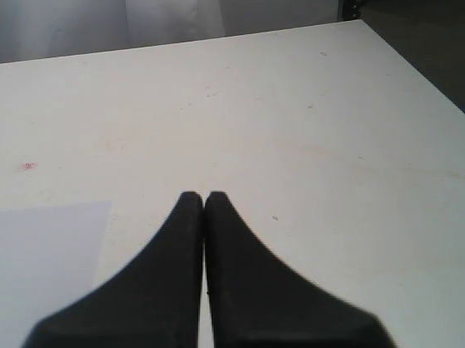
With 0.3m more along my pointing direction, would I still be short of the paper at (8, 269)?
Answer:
no
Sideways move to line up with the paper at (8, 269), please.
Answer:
left by 0.150m
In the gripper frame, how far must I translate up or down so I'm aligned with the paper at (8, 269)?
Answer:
down by 0.146m
